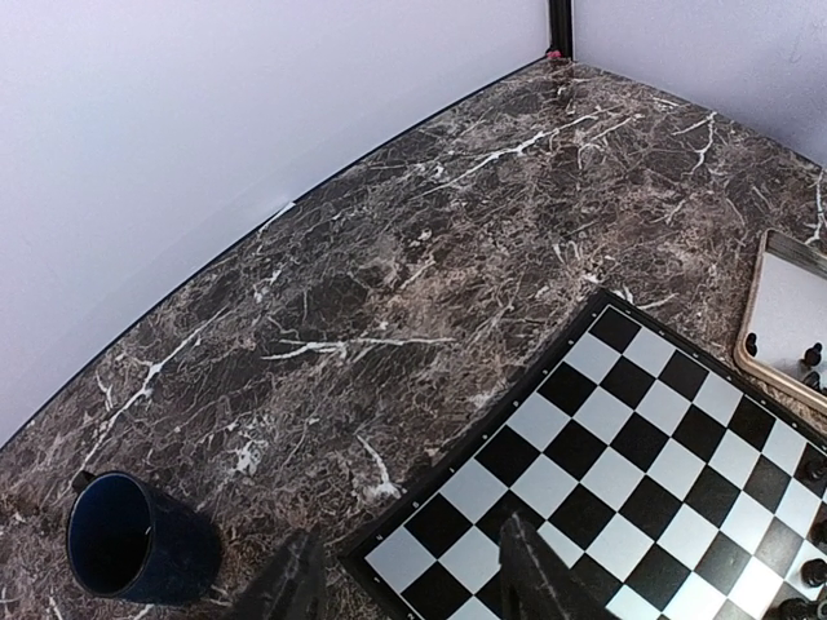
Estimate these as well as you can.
Before approaching the dark blue cup, the arm must first move twenty-two centimetres to the left and eighteen centimetres down.
The z-distance from the camera to the dark blue cup is twenty-five centimetres.
The forward distance from the fingertips along the tool axis to the board at (653, 468) is twelve centimetres.
The left-right offset of the board at (653, 468) with respect to the end effector is sixteen centimetres to the right.
